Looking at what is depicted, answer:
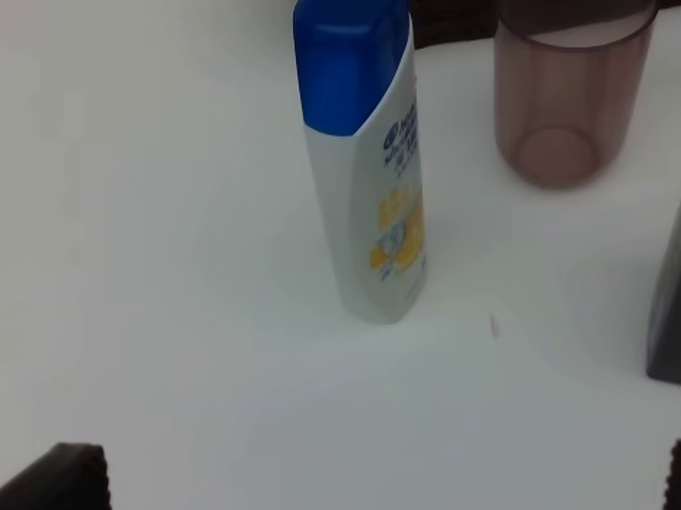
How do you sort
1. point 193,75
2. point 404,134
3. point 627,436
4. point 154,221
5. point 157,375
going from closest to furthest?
point 404,134 < point 627,436 < point 157,375 < point 154,221 < point 193,75

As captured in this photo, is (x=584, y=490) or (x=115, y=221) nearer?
(x=584, y=490)

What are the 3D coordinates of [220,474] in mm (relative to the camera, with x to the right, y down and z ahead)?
(-53, 97, 387)

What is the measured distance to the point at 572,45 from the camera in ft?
1.328

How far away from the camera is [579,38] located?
0.406 m

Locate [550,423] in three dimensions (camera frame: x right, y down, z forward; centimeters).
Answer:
(9.3, 7.4, 38.6)

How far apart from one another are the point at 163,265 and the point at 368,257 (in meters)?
0.131

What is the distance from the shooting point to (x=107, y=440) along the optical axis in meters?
0.401

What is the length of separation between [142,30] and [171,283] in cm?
19.5

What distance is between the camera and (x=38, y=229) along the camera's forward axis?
474 millimetres

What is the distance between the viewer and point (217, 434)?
0.398 m

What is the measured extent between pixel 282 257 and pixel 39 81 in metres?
0.207

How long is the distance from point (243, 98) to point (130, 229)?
0.352 ft

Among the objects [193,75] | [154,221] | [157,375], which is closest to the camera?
[157,375]

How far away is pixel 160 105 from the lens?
519mm

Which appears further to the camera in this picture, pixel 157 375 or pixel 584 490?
pixel 157 375

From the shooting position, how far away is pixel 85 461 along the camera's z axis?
0.343 feet

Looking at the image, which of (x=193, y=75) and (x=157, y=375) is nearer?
(x=157, y=375)

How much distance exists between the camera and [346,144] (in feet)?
1.049

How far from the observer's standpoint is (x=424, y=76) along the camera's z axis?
0.514 m

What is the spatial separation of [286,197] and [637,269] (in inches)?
7.25

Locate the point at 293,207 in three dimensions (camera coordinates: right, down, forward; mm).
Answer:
(-25, -25, 468)

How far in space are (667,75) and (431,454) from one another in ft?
0.866
